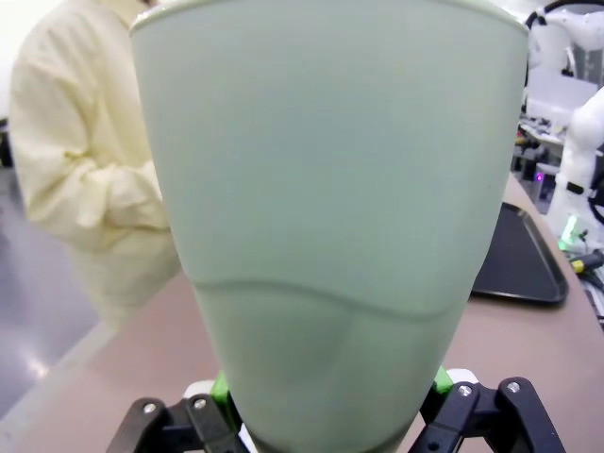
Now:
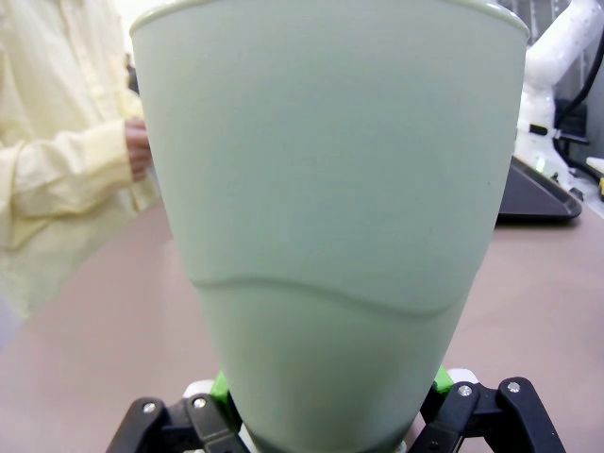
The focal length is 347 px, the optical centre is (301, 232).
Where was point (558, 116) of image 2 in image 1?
[596, 177]
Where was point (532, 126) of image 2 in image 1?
[570, 184]
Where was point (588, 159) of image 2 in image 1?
out of view
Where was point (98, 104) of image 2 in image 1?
hidden
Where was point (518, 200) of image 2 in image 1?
[515, 275]
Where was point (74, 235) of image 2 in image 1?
[153, 243]
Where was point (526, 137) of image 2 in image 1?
[563, 193]
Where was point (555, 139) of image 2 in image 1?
[590, 198]
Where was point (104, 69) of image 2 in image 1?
hidden
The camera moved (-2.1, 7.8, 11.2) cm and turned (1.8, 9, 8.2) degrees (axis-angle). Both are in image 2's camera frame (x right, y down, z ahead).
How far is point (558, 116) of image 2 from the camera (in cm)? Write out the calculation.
Same point in image 1: (596, 177)
Lens distortion: too large to triangulate
Depth by eye ≈ 72.9 cm
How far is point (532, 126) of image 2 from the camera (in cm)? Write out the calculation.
Same point in image 1: (570, 184)
Lens distortion: too large to triangulate
Depth by eye ≈ 75.3 cm
